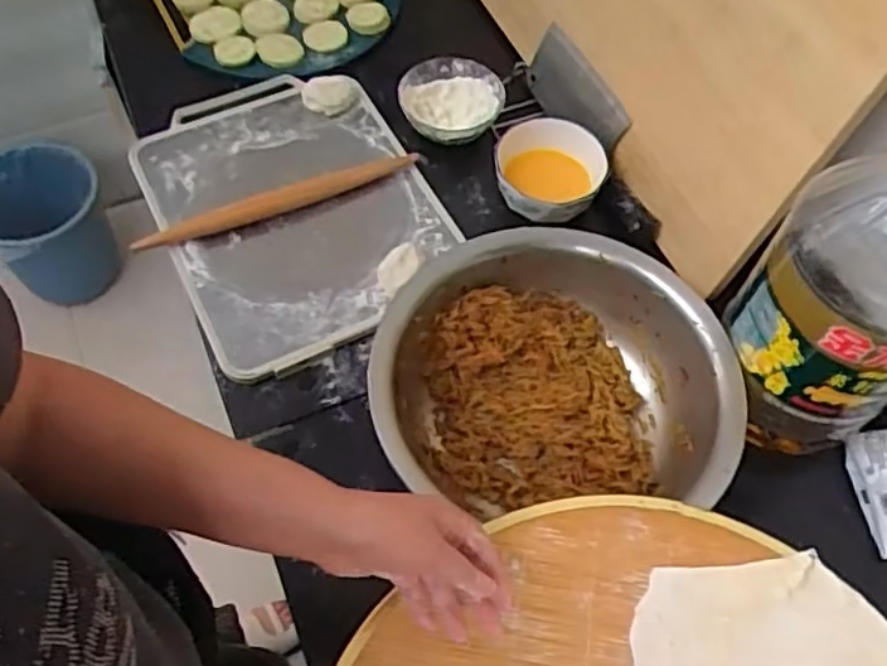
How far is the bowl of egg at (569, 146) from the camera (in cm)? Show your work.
Opposite edges: (495, 170), (609, 170)
Actual size ~ 12.8 cm
Size in pixels = 609 - 495 = 114 px
Focal length ~ 770 px
Distance = focal length * actual size / size in pixels = 770 * 12.8 / 114 = 86.5 cm
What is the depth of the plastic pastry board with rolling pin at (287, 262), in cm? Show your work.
Opposite edges: (242, 88), (359, 338)
Actual size ~ 30.9 cm
Size in pixels = sqrt((359 - 242)**2 + (338 - 88)**2) = 276 px
Distance = focal length * actual size / size in pixels = 770 * 30.9 / 276 = 86.2 cm
